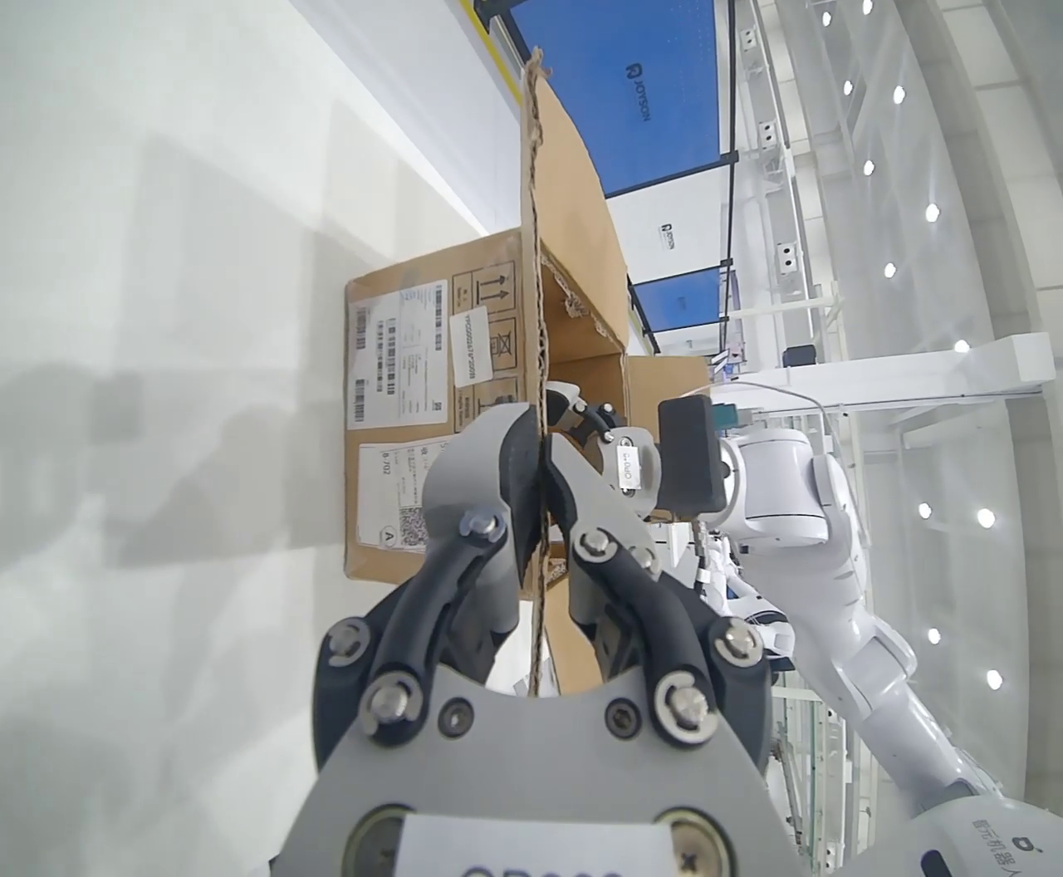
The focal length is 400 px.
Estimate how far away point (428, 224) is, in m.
0.410
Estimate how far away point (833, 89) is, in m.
4.915
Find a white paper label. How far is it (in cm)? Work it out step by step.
Pixel: (396, 345)
Endpoints: (397, 291), (398, 426)
Span in the image = √((398 − 397)² + (426 − 291)²) = 135 px
Real span ≈ 9.9 cm
Distance from the camera = focal length × real span ÷ span in the image = 400 × 9.9 ÷ 135 = 29.3 cm
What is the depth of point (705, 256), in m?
3.636
